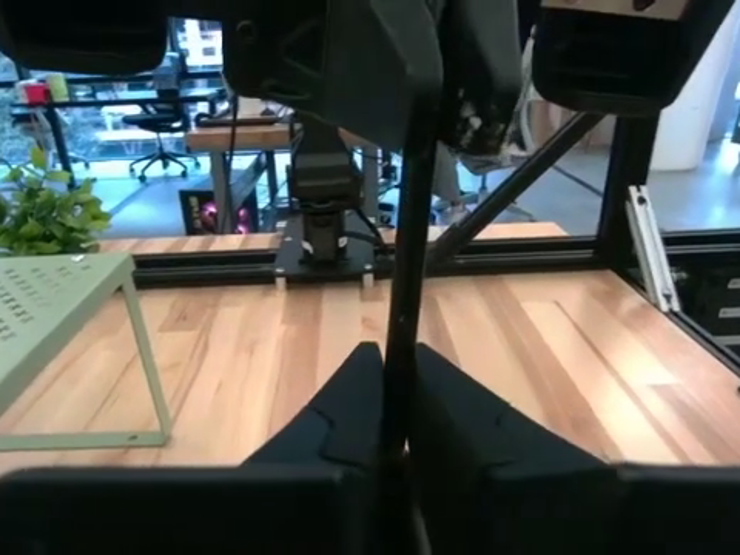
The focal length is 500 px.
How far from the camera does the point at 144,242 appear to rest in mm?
803

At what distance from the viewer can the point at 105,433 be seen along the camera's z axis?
1.316 feet

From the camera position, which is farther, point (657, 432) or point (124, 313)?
point (124, 313)

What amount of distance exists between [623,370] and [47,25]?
495mm

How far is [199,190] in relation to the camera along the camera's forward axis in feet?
8.465

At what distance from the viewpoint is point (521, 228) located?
30.91 inches

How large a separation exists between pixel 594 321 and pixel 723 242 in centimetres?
29.2

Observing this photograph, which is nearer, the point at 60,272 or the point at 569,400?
the point at 60,272

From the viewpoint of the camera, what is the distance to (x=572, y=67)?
0.153m

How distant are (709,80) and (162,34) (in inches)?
187.97

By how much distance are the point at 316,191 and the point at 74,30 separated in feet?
1.550

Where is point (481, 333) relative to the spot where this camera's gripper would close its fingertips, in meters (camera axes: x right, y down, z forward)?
(0.113, 0.040, 0.426)

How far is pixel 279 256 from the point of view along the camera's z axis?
673 mm

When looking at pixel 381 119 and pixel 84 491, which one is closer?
pixel 84 491

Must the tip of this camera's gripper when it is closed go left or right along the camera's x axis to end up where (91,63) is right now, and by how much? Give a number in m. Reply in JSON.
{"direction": "left", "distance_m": 0.075}

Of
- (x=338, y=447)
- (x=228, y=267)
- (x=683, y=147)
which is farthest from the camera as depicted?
(x=683, y=147)

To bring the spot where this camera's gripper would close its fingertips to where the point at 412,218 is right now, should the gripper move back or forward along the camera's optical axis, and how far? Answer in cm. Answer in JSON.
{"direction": "back", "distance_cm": 2.0}

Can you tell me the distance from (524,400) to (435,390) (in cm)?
38.5

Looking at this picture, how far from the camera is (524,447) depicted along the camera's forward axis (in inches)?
2.48

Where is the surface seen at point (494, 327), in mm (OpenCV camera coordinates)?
(133, 54, 545)

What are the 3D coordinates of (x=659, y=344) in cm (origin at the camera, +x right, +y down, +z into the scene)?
(28.8, 6.7, 50.7)

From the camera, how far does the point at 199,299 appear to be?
624 mm

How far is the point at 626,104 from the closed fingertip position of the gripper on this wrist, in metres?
0.111

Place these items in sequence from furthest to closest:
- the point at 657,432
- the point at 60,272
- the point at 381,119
the point at 657,432 > the point at 60,272 > the point at 381,119

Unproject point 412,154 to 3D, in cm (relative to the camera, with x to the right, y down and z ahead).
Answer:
(0.7, -2.1, 8.5)

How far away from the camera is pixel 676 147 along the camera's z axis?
4146mm

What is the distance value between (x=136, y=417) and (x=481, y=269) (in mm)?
446
